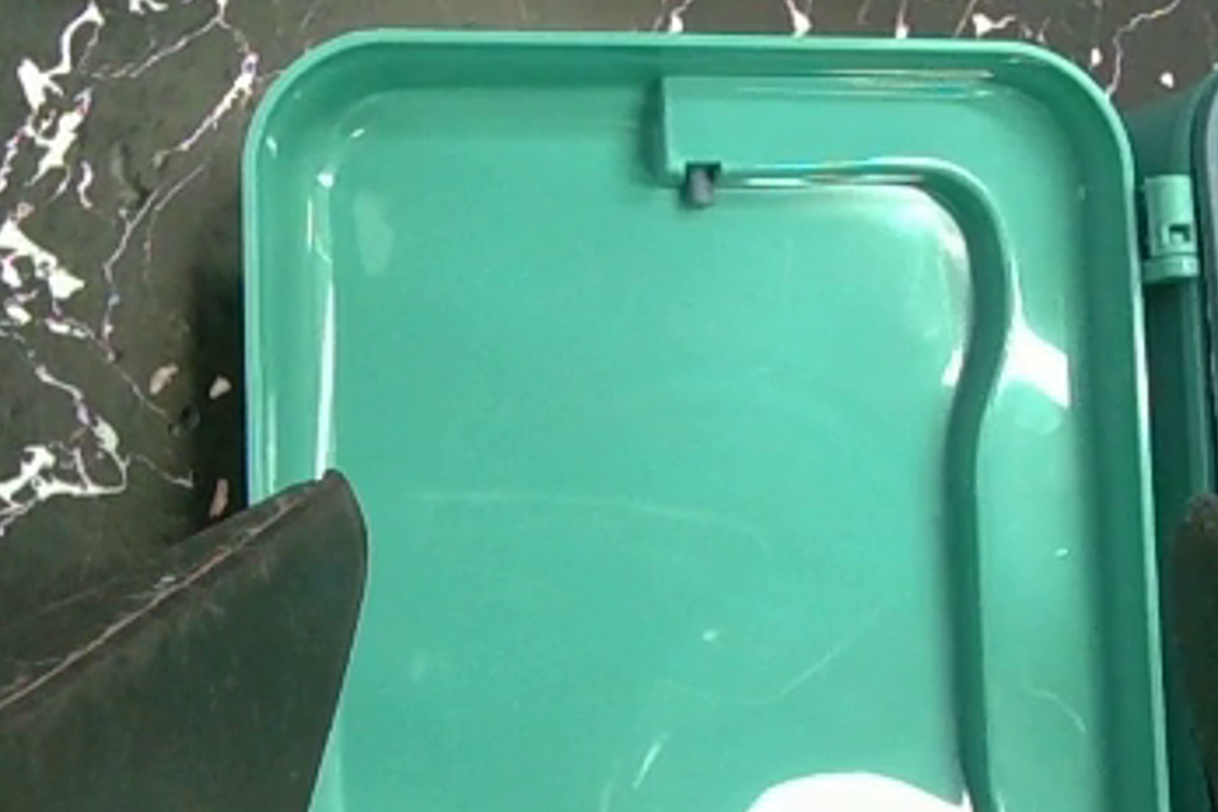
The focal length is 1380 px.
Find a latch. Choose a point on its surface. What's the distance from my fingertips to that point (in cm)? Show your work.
Where the fingertips would meet: at (756, 523), depth ~ 14.9 cm
Latch: at (1167, 197), depth ~ 24.7 cm
Forward = object depth - fingertip depth = 24.7 - 14.9 = 9.8 cm
Right of the fingertips ~ 7.3 cm
Down from the fingertips ~ -4.6 cm
Distance = sqrt(forward**2 + right**2 + down**2) = sqrt(9.8**2 + 7.3**2 + (-4.6)**2) = 13.1 cm
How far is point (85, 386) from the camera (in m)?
0.288
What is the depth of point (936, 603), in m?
0.258
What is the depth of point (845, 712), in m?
0.254
